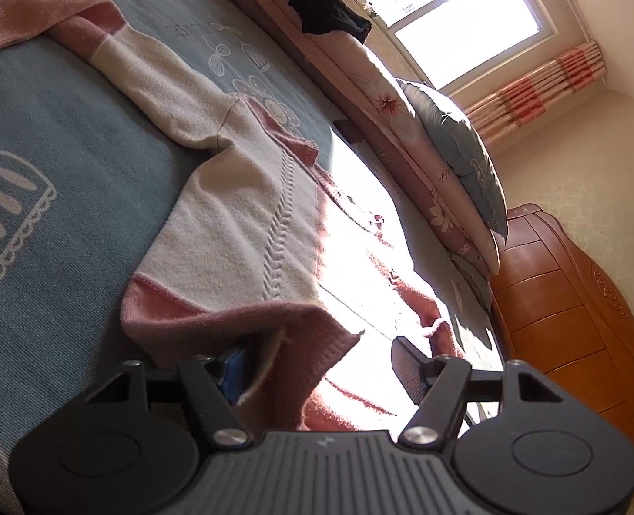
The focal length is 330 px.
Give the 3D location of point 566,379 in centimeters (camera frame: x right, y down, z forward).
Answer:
(96.5, 46.7, 91.7)

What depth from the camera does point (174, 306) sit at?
0.609 feet

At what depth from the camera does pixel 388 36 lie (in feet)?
6.663

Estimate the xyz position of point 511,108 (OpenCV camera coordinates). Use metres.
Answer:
(1.538, -1.206, 2.051)

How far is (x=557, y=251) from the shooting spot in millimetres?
1390

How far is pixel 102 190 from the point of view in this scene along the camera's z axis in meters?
0.183

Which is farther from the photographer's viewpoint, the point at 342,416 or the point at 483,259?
the point at 483,259

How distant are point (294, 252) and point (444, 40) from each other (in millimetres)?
2668

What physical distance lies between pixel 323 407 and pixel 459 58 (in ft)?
9.233

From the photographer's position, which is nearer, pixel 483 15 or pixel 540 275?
pixel 540 275

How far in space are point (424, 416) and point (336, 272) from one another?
299mm

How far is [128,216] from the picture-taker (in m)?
0.194

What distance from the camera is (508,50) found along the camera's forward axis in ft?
6.292

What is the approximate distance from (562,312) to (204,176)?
59.26 inches

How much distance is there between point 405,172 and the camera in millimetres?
1047

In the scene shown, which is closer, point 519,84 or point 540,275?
point 540,275

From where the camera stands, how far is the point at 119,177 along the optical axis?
20.0 cm

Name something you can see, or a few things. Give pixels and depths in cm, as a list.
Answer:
- black garment (324, 6): 70.4 cm
- pink ribbed hem (225, 319): 14.0 cm
- wooden headboard (568, 302): 114.9 cm
- pillow (464, 145): 95.1 cm
- blue-grey bedspread (68, 180): 16.2 cm
